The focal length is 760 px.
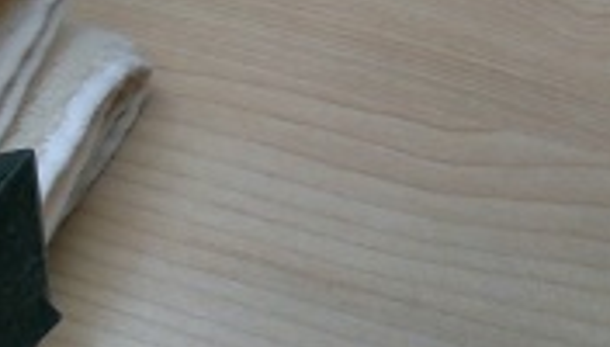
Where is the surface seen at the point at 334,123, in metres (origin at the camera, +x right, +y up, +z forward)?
(0.007, 0.013, 0.188)

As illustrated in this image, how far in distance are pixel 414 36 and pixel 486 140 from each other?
3.9 cm

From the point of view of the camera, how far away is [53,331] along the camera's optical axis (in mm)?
162

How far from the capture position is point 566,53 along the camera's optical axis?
196 millimetres

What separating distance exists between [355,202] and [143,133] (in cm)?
5.7

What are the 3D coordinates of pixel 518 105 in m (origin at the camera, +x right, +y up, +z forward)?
(0.053, 0.017, 0.187)

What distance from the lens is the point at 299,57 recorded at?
202 mm

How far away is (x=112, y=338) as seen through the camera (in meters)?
0.160

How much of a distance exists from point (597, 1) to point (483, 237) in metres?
0.084

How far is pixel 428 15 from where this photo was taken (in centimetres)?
20.7

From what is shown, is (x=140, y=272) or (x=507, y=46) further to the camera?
(x=507, y=46)

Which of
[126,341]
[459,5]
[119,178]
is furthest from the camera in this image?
[459,5]

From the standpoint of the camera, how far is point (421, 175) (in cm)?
17.8

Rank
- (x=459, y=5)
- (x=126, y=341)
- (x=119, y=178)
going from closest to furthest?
1. (x=126, y=341)
2. (x=119, y=178)
3. (x=459, y=5)

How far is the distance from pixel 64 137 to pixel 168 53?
54mm

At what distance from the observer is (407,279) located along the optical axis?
163mm

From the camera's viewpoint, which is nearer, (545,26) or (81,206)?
(81,206)

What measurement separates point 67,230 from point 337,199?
6.3cm

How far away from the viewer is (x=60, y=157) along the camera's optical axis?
6.21 inches

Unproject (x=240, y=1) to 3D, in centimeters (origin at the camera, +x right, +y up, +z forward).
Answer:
(-1.8, 5.0, 21.6)

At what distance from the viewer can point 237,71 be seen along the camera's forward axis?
201mm

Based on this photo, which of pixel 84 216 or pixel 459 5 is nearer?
pixel 84 216

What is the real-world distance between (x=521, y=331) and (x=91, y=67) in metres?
0.110
